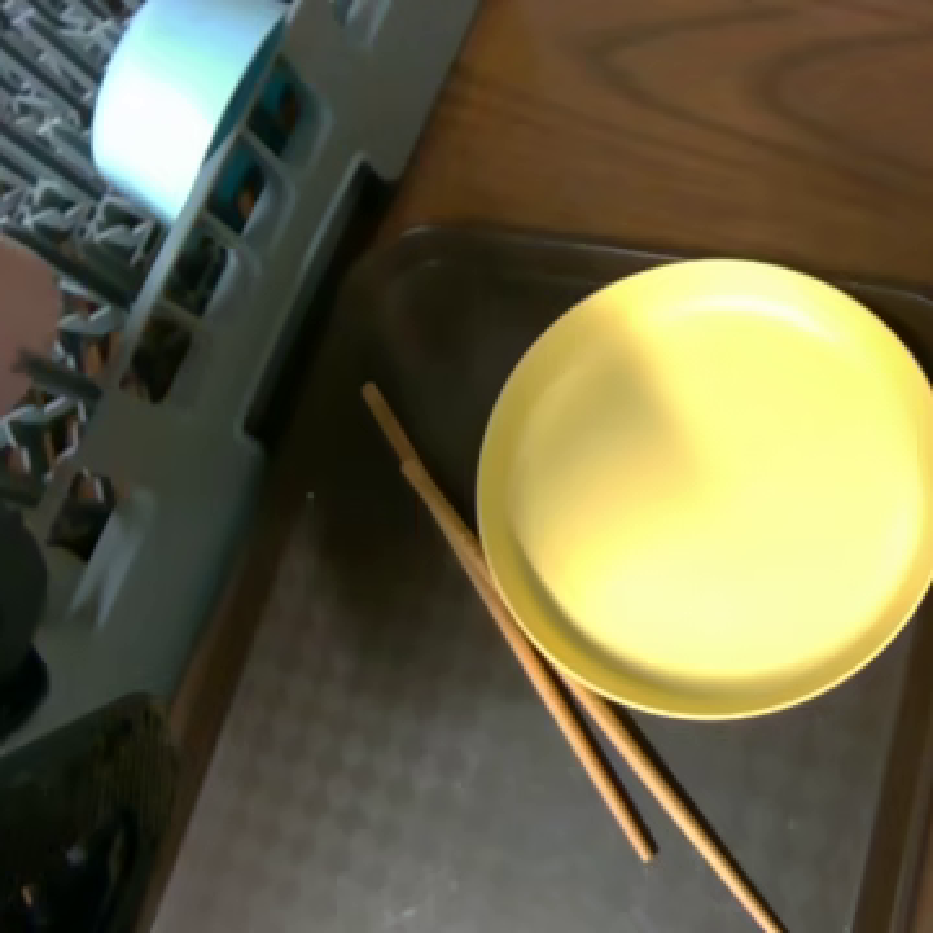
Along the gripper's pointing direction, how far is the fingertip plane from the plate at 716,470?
24.5 cm
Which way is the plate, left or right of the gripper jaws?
Right
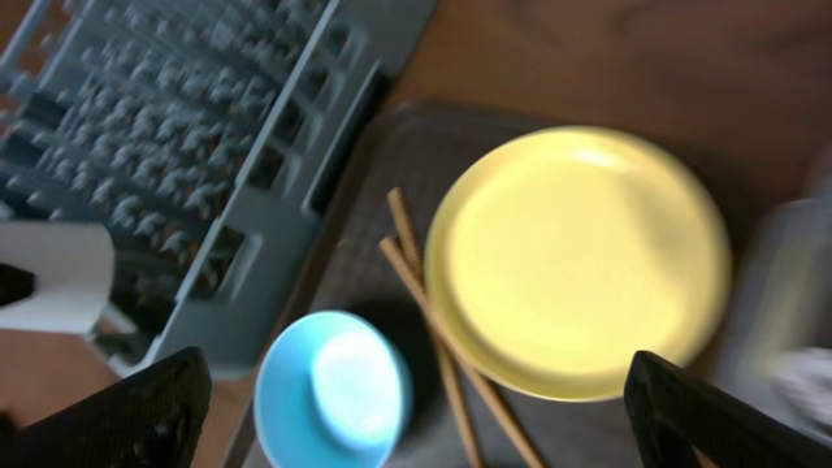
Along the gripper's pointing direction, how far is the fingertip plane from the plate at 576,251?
19.5 cm
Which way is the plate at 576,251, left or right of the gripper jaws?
Right
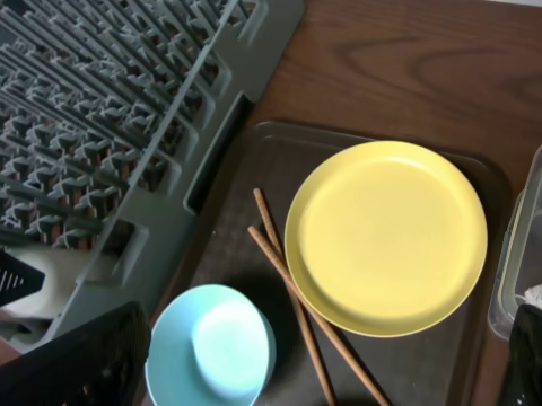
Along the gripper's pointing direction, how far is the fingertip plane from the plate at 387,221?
24.6 cm
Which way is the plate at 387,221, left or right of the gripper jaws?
Right
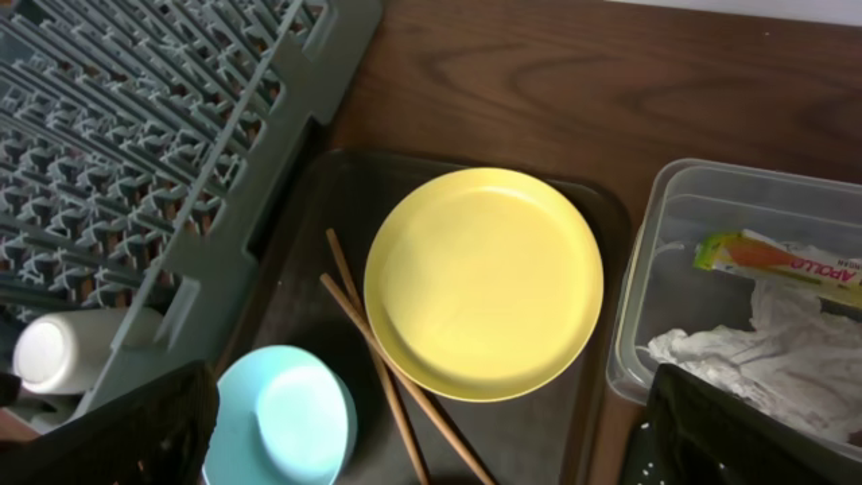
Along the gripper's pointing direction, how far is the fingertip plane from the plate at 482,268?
24.5 cm
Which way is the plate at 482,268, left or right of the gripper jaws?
Right
